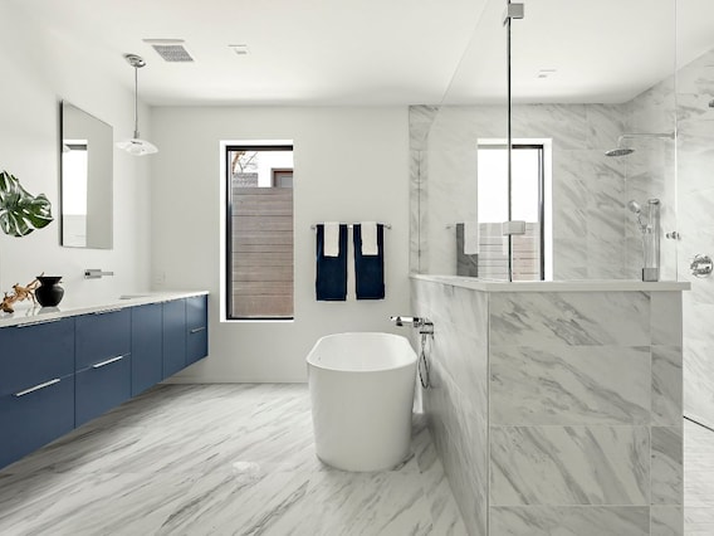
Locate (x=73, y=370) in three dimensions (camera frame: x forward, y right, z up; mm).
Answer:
(1988, -1240, -448)

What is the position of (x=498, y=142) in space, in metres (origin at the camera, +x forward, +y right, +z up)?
(1.64, 0.52, 0.46)

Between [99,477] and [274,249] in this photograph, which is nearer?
[99,477]

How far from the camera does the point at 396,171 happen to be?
379cm

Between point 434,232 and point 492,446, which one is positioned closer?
point 492,446

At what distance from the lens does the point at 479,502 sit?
4.83ft

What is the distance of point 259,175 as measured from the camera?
4073 mm

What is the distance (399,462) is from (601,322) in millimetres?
1317

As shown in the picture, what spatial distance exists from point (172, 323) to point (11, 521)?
1463mm

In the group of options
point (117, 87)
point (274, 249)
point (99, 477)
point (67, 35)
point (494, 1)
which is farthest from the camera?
point (274, 249)

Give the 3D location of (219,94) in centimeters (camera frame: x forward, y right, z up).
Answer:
(357, -108, 136)

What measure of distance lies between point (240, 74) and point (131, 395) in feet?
7.31

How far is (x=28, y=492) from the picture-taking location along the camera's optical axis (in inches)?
77.9

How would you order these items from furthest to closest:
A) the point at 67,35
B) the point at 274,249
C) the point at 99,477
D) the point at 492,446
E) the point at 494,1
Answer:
the point at 274,249, the point at 67,35, the point at 99,477, the point at 494,1, the point at 492,446

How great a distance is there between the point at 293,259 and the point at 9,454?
2.51m

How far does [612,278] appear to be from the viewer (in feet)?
4.48

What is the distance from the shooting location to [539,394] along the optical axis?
1.38m

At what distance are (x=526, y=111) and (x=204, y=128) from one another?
3043 millimetres

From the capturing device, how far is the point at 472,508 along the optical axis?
160 cm

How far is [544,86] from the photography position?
5.00 feet

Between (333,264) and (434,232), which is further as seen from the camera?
(333,264)

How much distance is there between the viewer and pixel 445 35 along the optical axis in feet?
8.75

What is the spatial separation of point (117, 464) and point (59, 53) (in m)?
2.35
